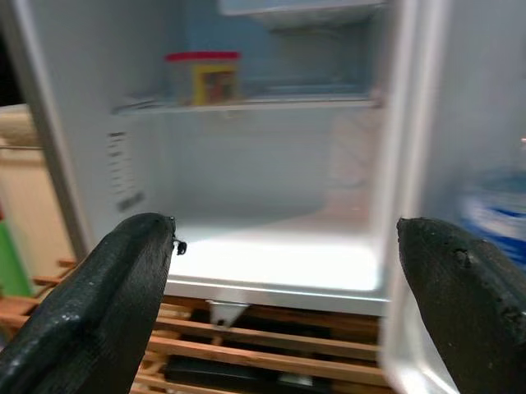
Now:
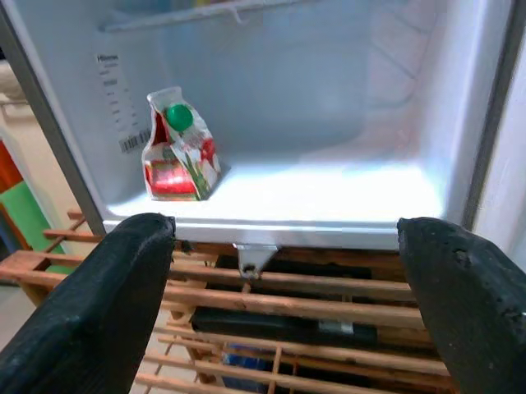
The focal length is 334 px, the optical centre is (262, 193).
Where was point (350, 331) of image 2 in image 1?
[307, 384]
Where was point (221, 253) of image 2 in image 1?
[196, 308]
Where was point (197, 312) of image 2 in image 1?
[171, 361]
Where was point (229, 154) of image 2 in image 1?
[209, 219]
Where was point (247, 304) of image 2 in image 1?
[217, 355]
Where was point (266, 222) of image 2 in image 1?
[238, 282]
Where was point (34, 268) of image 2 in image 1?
[24, 314]
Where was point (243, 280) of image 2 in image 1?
[215, 332]
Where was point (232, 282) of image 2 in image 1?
[204, 335]
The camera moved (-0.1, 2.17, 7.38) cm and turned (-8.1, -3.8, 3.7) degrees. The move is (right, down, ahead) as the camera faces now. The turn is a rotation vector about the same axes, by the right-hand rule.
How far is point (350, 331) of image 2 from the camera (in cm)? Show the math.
In image 1: (307, 384)
Lens distortion: small
Without the rotation = (307, 384) rotated by (8.1, 3.8, -3.7) degrees = (336, 324)
Disparity in x = 336 − 350 = -14 px
Pixels from centre = 336 − 262 = 74 px
Depth = (focal length × move right − pixels from centre × move ahead) / disparity = (334 × (-0.1) − 74 × 7.38) / (-14) = (-33.4 − 546.12) / (-14) = -579.52 / (-14) = 41.4 cm
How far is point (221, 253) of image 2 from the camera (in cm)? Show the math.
In image 1: (196, 308)
Lens distortion: small
Without the rotation = (196, 308) rotated by (8.1, 3.8, -3.7) degrees = (226, 260)
Disparity in y = 260 − 253 = 7 px, too small to triangulate
Depth by eye ≈ 36.3 cm
